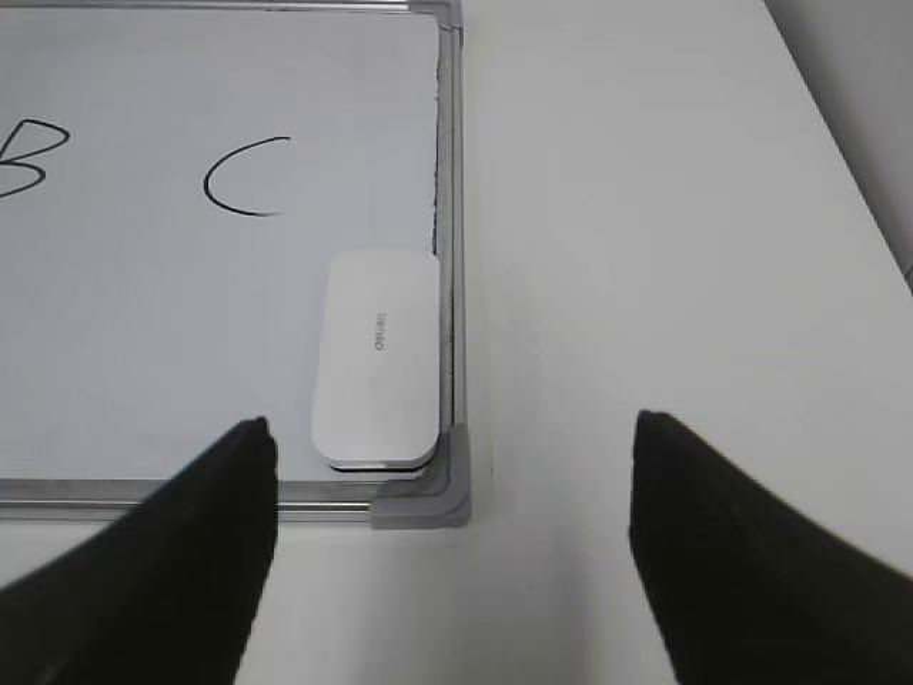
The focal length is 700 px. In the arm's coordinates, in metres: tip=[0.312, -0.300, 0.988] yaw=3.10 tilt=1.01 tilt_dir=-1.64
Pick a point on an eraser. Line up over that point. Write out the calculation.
Eraser: pixel (378, 361)
Going straight down, the gripper lands at: (423, 653)
Gap right in the image: about -0.024 m
Gap up in the image: about 0.131 m
Image right, in the arm's axes = (cos(yaw), sin(yaw)) = (cos(3.10), sin(3.10)) = (-0.999, 0.042)
Image up, in the arm's axes = (-sin(yaw), cos(yaw)) = (-0.042, -0.999)
Move = gap right * image right + gap up * image up = -0.024 * (-0.999, 0.042) + 0.131 * (-0.042, -0.999) = (0.018, -0.132) m
Target = tip + move = (0.312, -0.300) + (0.018, -0.132) = (0.330, -0.432) m
Distance to move = sqrt(0.018^2 + (-0.132)^2) = 0.133 m
Lined up already (within 0.02 m)? 0.133 >= 0.02, so no
